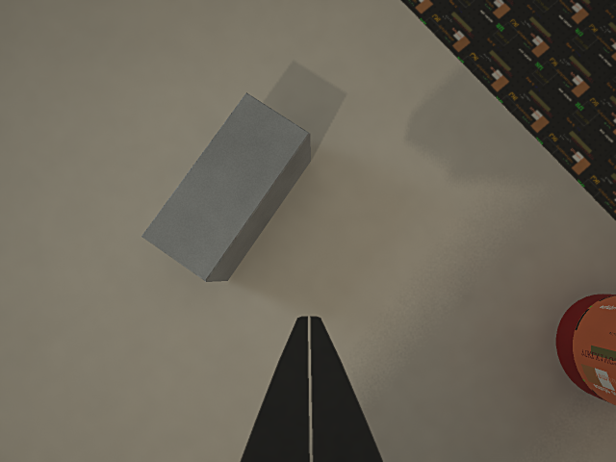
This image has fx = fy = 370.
Question: What's the straight distance from the block @ (231, 191) over to the point at (372, 11)?
Answer: 17.2 centimeters.

Question: The block @ (231, 191) is how far from the camera?
Answer: 19.3 centimeters.

Question: Say whether the point at (277, 115) is located less than 38 centimeters from the camera that shot this. (Y/N)
Answer: Y.

Question: what is distance between the point at (277, 115) and the point at (372, 203)
Answer: 8.5 centimeters.

